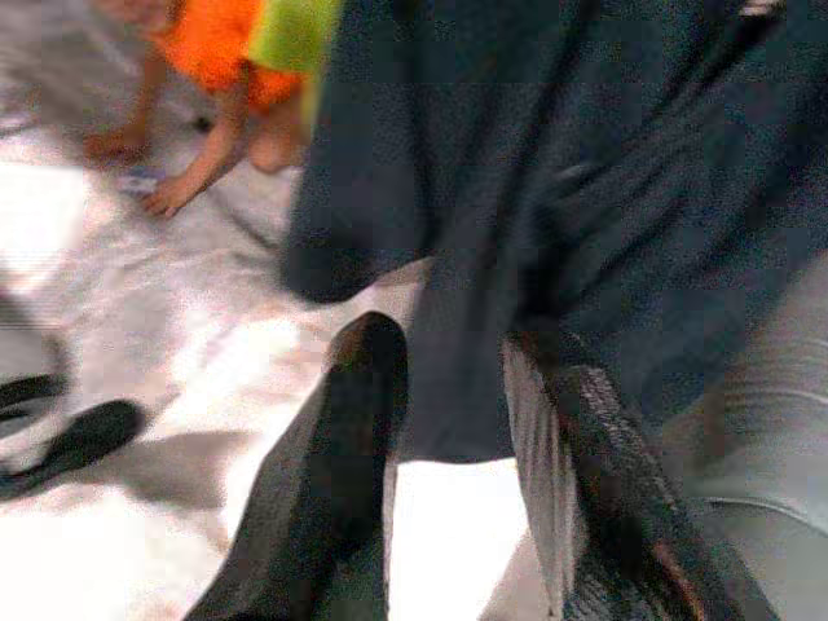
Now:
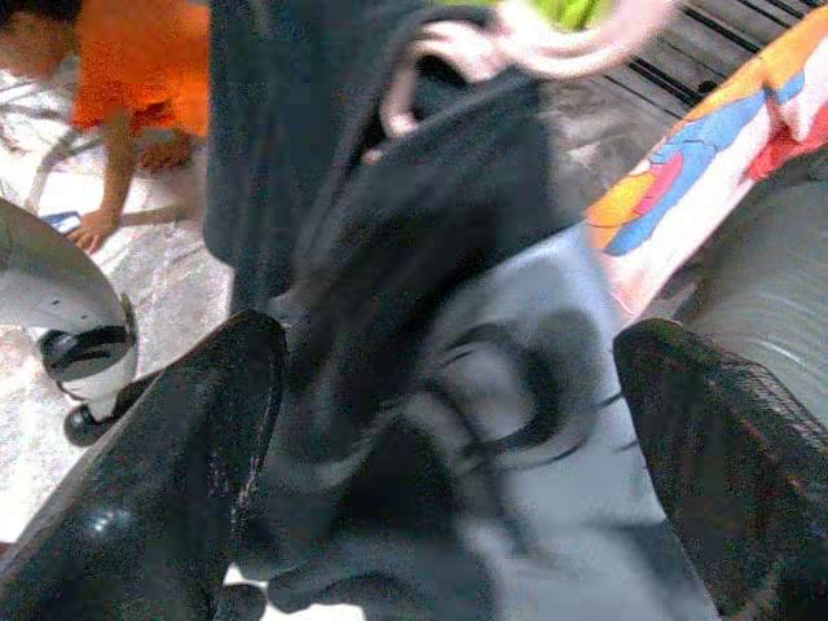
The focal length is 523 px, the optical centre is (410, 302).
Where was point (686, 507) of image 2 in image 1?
on the gripper
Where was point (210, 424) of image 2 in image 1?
on the gripper
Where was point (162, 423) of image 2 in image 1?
on the gripper
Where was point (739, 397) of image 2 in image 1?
on the gripper
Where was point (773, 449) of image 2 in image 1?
on the gripper
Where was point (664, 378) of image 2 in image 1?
on the gripper
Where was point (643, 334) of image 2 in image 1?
on the gripper
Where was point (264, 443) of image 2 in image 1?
on the gripper
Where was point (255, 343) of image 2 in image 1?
on the gripper
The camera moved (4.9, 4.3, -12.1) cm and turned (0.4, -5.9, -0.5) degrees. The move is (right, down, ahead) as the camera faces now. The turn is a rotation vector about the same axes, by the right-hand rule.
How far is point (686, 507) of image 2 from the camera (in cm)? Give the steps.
In image 1: it moves with the camera, so can't triangulate
Estimated depth ≈ 7.9 cm
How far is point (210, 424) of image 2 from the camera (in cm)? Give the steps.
In image 1: it moves with the camera, so can't triangulate
Estimated depth ≈ 6.6 cm
